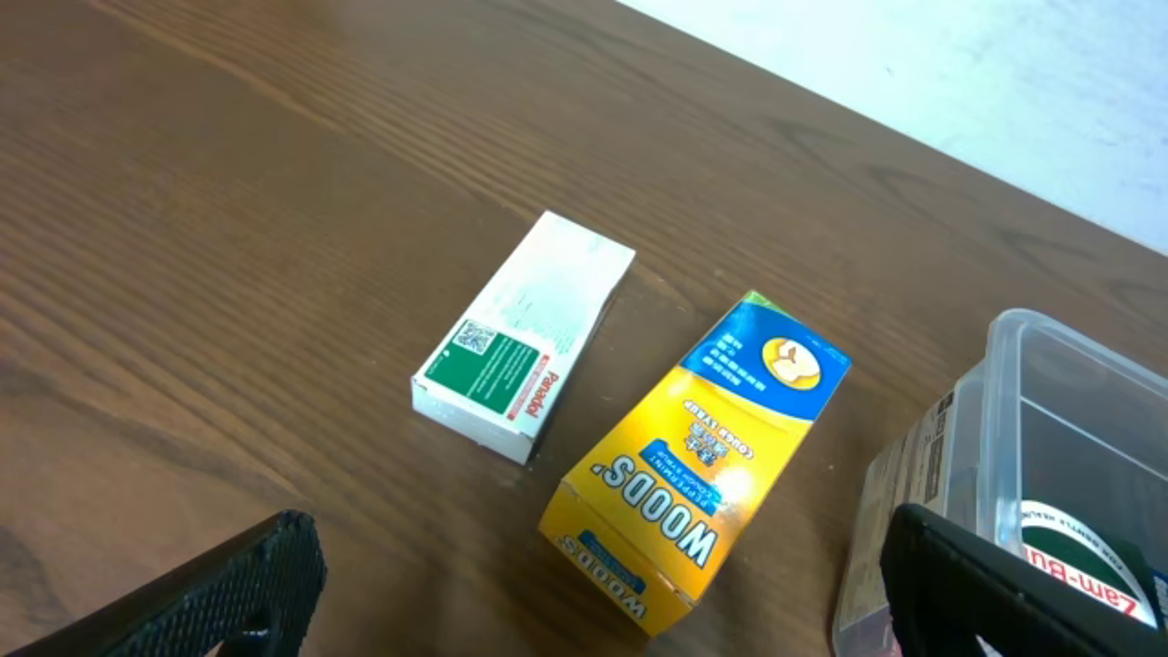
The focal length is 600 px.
Tell me if the yellow box at <659, 499> would slide into a 13 cm opening without touching the sides. Yes.
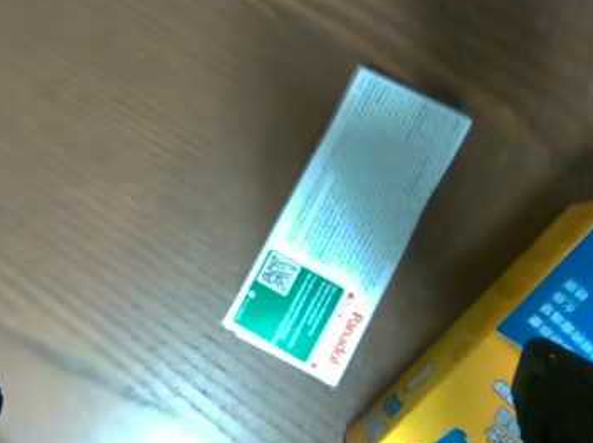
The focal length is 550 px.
Tell me if the white-and-green box at <323, 271> would slide into a 7 cm opening without touching the sides. Yes.
